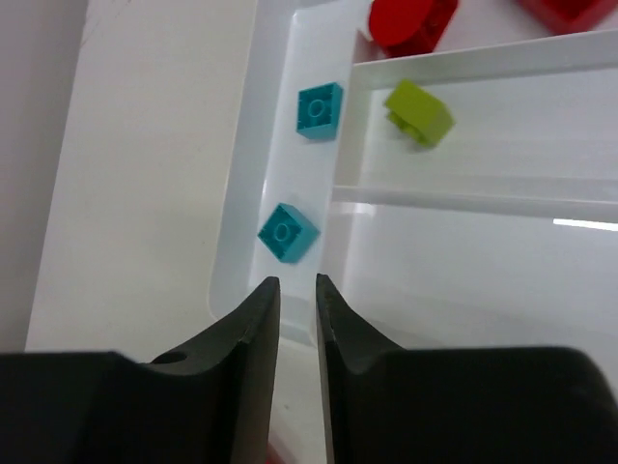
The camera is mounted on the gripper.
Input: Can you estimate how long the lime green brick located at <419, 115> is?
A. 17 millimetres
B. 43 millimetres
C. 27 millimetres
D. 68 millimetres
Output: B. 43 millimetres
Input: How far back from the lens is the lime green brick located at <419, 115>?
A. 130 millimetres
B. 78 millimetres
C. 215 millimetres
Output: C. 215 millimetres
